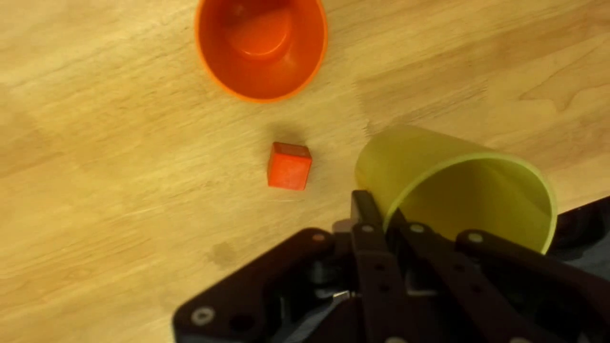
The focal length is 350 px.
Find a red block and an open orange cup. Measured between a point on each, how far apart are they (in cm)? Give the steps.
Red block: at (288, 167), depth ≈ 33.4 cm
Open orange cup: at (267, 66), depth ≈ 28.4 cm
Offset across the image ≈ 8.3 cm
Depth offset = 33.4 - 28.4 = 5.0 cm
Distance = sqrt(offset across the image^2 + depth offset^2) = sqrt(8.3^2 + 5.0^2) = 9.7 cm
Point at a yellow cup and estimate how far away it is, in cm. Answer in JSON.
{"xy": [410, 157], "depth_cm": 15.4}
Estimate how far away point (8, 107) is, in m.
0.296
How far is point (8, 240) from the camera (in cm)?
35.5
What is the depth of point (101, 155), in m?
0.329
